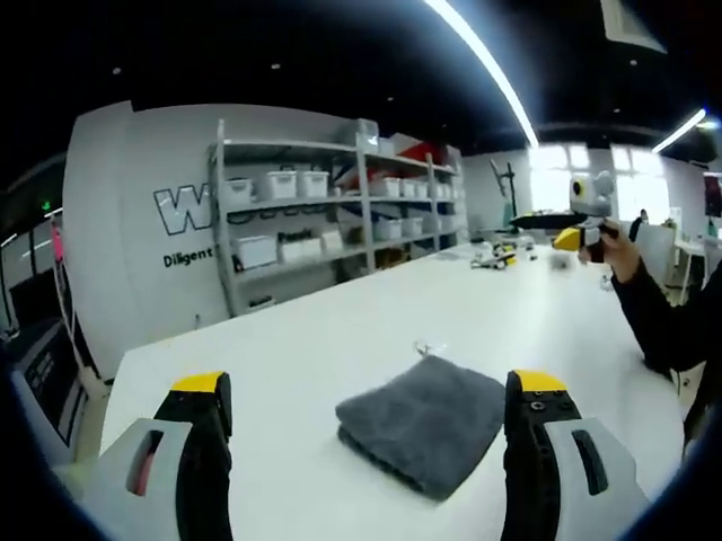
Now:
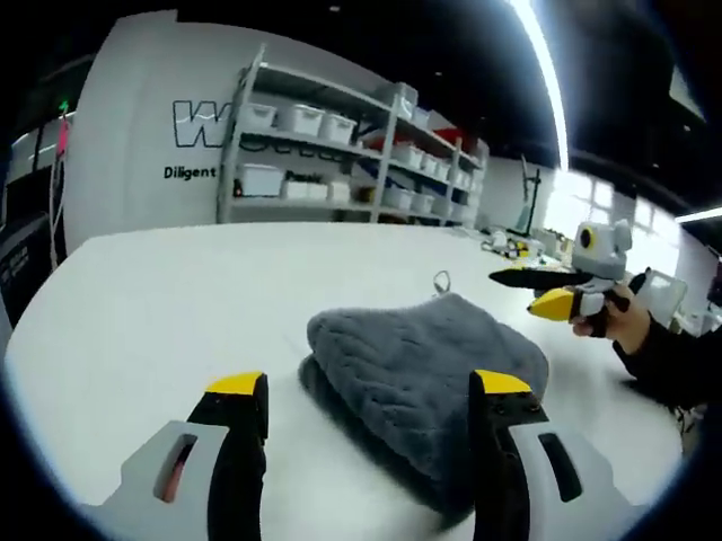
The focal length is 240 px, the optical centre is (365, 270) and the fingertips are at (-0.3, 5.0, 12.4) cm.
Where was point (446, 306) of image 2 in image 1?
[423, 368]
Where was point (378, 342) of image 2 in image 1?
[376, 411]
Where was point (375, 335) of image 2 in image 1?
[373, 407]
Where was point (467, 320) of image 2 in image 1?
[436, 377]
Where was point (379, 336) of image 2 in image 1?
[376, 407]
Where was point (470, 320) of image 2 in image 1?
[438, 376]
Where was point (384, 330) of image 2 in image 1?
[378, 402]
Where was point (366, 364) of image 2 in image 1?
[370, 426]
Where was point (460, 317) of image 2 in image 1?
[431, 375]
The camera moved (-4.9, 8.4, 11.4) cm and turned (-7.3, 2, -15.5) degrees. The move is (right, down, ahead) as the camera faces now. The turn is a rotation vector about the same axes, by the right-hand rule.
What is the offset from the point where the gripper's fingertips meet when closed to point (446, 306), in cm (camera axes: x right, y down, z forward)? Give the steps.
Match in image 1: (423, 368)
Lens distortion: small
Corrected for the turn = (423, 368) rotated by (7.3, -2, 15.5) degrees = (389, 344)
Shift in x = 389 - 446 = -57 px
Pixels from centre = 389 - 365 = 24 px
Depth = (focal length * move right - pixels from centre * move ahead) / shift = (240 * (-4.9) - 24 * 11.4) / (-57) = (-1176 - 273.6) / (-57) = -1449.6 / (-57) = 25.4 cm
Right of the camera ~ 9.0 cm
Down from the camera ~ 4.0 cm
Offset = (right, down, depth) - fingertips = (9.0, 4.0, 25.4) - (-0.3, 5.0, 12.4) = (9.3, -1.0, 13.0) cm
Between the fingers? no
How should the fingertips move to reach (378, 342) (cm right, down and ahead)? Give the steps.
Match in image 1: (376, 411)
Lens distortion: too large to triangulate
Depth by eye ~ 16.8 cm
Right of the camera ~ 0.9 cm
Down from the camera ~ 5.2 cm
Offset = (right, down, depth) - fingertips = (0.9, 5.2, 16.8) - (-0.3, 5.0, 12.4) = (1.2, 0.2, 4.4) cm
Between the fingers? no
